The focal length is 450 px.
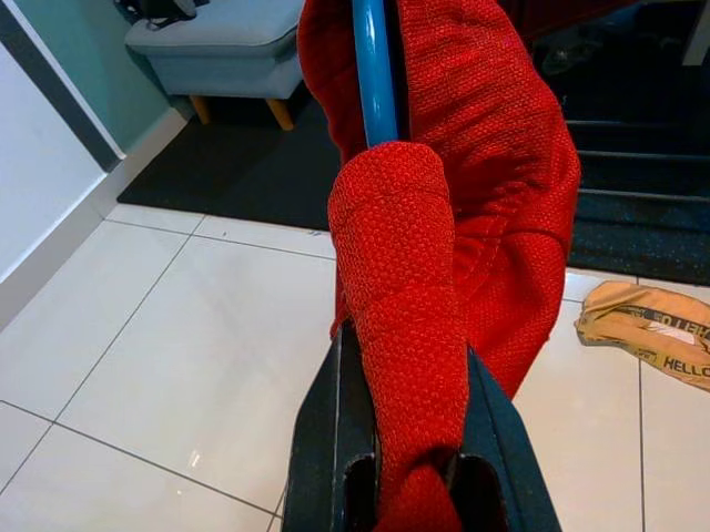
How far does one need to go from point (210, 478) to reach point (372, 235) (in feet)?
2.995

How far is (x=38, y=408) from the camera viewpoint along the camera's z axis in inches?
38.66

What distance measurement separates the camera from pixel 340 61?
0.122 meters

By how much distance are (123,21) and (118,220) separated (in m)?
0.580

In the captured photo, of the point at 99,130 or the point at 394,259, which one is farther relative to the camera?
the point at 99,130

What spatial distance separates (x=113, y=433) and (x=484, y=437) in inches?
41.52

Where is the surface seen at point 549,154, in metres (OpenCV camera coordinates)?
(0.051, -0.028, 0.118)

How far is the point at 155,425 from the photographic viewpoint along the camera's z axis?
0.920 metres

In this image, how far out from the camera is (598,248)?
1.013m

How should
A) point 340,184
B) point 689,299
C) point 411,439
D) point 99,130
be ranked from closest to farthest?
point 411,439 < point 340,184 < point 689,299 < point 99,130

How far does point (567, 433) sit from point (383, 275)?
86.1 cm

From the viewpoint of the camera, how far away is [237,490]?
2.698 feet

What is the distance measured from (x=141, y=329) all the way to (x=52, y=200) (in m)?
0.469

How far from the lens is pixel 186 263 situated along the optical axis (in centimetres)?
118.3

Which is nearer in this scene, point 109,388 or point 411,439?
point 411,439

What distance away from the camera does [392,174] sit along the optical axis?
0.083 m

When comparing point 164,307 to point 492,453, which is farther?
point 164,307

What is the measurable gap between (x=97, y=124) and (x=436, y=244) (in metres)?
1.474

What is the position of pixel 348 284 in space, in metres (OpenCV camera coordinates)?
(-0.001, 0.004, 0.082)

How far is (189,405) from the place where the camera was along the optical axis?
93.5 cm

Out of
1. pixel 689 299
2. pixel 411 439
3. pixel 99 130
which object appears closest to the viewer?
pixel 411 439

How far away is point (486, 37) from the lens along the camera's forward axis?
0.361 feet

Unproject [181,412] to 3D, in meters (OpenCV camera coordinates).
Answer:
(-0.362, 0.317, 0.926)
